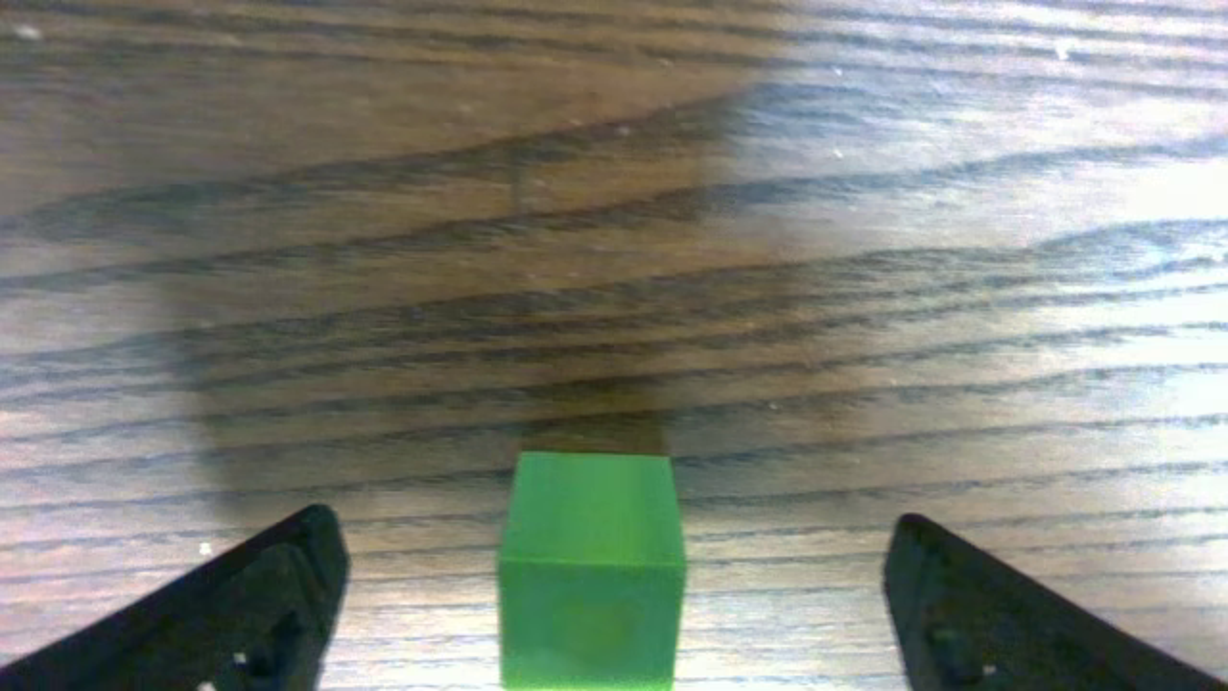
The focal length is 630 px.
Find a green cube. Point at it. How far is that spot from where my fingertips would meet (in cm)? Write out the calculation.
Where the fingertips would meet: pixel (613, 545), depth ≈ 9.9 cm
Green cube: pixel (590, 557), depth ≈ 8.4 cm
Ahead = object depth - fingertip depth = 8.4 - 9.9 = -1.5 cm
Right of the fingertips ≈ -0.3 cm
Down from the fingertips ≈ -0.3 cm
Total distance = √(ahead² + right² + down²) = √((-1.5)² + (-0.3)² + (-0.3)²) = 1.6 cm
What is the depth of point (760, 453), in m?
0.11
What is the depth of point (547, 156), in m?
0.09
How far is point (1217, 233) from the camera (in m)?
0.09
